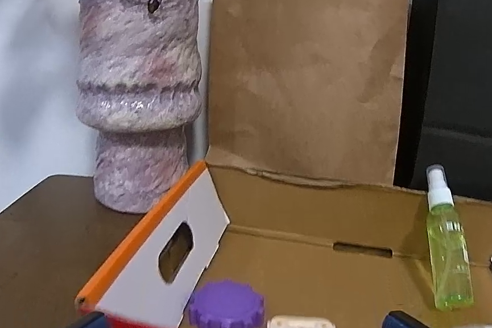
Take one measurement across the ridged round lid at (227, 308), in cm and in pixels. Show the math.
Real size ≈ 5.4 cm
Opposite edges: (188, 301), (264, 316)
Size in the image = √((264 - 188)² + (316 - 301)²) = 77 px
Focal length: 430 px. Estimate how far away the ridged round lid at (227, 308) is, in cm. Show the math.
Distance = focal length × real size / size in the image = 430 × 5.4 / 77 = 30.2 cm
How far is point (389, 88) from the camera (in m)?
0.400
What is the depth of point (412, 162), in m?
0.390
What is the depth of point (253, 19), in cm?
41.0
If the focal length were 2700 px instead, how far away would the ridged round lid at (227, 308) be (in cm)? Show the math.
Distance = focal length × real size / size in the image = 2700 × 5.4 / 77 = 189.4 cm
